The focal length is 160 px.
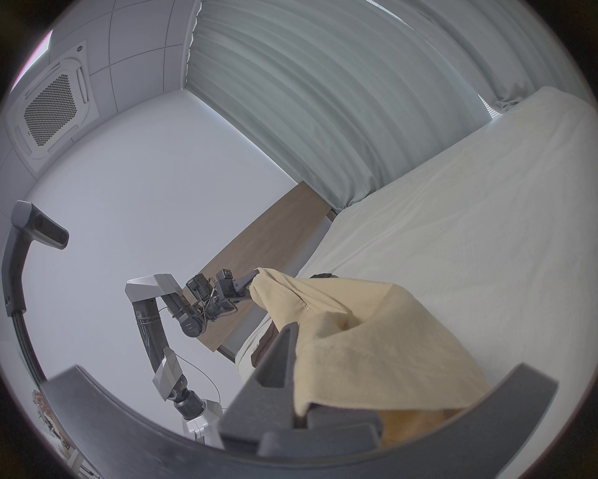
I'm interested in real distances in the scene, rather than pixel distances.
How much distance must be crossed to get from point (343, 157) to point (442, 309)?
47.76 inches

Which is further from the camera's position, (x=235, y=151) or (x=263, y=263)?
(x=235, y=151)

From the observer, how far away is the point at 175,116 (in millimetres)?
1170

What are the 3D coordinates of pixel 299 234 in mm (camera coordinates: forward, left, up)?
(1310, -7, 49)

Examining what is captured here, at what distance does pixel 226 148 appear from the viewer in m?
1.330

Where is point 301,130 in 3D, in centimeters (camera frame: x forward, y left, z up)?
(116.9, -2.5, 89.0)

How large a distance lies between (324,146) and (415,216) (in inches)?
37.20

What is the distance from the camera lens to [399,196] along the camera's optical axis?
0.785 m

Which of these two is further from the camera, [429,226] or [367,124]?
[367,124]

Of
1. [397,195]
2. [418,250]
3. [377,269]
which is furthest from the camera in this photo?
[397,195]

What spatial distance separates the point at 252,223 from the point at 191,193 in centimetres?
54.4

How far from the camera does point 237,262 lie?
1028 millimetres

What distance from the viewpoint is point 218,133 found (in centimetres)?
134.1

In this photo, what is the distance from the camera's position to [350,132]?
3.311 ft

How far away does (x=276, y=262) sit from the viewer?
1.144m

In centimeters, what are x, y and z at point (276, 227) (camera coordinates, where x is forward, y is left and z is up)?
(124.1, 17.1, 9.7)

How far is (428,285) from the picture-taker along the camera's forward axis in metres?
0.309

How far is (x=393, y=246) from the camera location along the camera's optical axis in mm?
528

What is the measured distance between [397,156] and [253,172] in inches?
46.64

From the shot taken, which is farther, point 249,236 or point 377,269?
point 249,236

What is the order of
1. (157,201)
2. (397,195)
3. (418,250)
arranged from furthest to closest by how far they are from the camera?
1. (157,201)
2. (397,195)
3. (418,250)

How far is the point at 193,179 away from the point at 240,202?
0.438 m

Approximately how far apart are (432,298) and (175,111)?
240.2 centimetres
